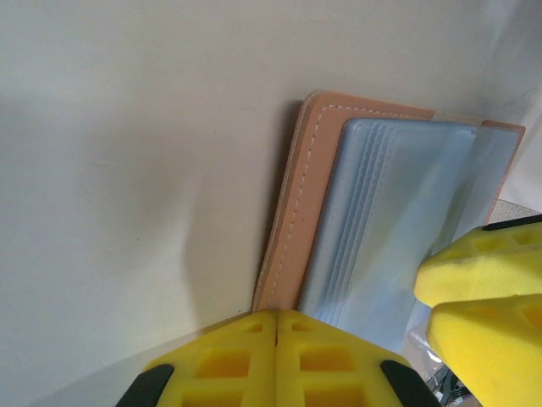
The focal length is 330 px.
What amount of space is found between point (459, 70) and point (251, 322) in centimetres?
10.8

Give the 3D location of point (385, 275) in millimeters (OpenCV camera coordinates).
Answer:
(38, 24, 111)

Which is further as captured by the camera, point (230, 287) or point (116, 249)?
point (230, 287)

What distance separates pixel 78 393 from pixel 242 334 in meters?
0.034

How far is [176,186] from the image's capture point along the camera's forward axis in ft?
0.200

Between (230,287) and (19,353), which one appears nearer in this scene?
(19,353)

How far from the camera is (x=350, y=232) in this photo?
89 mm

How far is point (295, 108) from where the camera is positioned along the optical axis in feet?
0.238

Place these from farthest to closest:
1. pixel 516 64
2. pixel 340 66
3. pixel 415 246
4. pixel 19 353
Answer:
pixel 516 64 > pixel 415 246 > pixel 340 66 > pixel 19 353

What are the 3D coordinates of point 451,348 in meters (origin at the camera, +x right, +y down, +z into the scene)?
(0.053, 0.042, 0.097)

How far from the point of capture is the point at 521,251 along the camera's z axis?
0.110 metres

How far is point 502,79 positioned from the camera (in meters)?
0.142

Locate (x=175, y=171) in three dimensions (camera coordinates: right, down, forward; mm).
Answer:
(-17, -6, 60)

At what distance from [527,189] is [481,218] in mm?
118

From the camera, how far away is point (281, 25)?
0.063 metres

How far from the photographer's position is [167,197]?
0.199 ft

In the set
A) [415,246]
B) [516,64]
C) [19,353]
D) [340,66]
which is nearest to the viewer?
[19,353]

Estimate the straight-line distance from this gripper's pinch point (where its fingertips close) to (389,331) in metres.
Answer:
0.060

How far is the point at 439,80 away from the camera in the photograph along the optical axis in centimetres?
10.8

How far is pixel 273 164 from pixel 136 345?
48 mm

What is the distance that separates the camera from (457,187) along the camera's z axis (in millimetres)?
127

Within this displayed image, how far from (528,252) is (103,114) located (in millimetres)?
129

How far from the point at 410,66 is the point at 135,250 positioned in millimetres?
87

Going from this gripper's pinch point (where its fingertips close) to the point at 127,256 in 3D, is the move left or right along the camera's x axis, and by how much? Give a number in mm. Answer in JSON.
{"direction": "left", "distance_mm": 27}

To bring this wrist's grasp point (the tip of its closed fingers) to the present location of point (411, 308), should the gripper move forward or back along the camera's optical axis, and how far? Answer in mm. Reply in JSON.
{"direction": "forward", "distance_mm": 45}

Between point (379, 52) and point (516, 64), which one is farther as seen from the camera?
point (516, 64)

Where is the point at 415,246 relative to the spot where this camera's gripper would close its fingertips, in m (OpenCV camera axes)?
(0.049, -0.020, 0.024)
